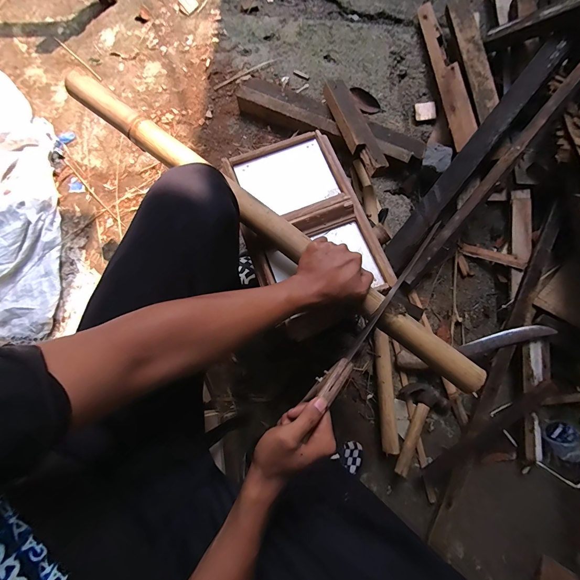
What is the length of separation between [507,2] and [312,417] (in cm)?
133.9

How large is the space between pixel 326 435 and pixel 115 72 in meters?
1.25

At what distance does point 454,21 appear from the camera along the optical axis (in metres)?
0.90

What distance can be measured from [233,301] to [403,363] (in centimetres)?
56.0

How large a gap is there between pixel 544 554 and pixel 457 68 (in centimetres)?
123.4

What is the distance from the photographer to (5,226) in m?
0.87

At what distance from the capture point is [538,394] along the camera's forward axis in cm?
68.7

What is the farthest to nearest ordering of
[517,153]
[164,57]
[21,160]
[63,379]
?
[164,57]
[21,160]
[517,153]
[63,379]

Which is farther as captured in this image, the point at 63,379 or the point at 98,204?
the point at 98,204

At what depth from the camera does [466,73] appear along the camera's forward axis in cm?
85.9

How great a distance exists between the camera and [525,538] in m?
0.71

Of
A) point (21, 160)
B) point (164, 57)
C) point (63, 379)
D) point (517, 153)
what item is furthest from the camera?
point (164, 57)

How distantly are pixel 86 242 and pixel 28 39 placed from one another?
773 millimetres

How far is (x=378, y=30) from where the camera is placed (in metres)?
1.01

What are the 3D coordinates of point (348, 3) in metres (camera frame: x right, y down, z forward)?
(0.200, -0.979, 1.049)

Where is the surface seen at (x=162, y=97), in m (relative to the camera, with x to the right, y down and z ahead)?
(-0.405, -0.610, 0.974)

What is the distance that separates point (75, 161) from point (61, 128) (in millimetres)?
143

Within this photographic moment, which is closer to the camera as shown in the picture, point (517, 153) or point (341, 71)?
point (517, 153)

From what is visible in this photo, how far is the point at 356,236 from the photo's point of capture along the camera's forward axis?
0.56 m

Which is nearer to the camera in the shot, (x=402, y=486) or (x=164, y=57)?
(x=402, y=486)

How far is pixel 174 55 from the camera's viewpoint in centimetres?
100.9

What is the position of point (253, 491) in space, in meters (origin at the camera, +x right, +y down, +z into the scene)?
(-0.040, 0.220, 0.336)

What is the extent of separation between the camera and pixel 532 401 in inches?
27.07
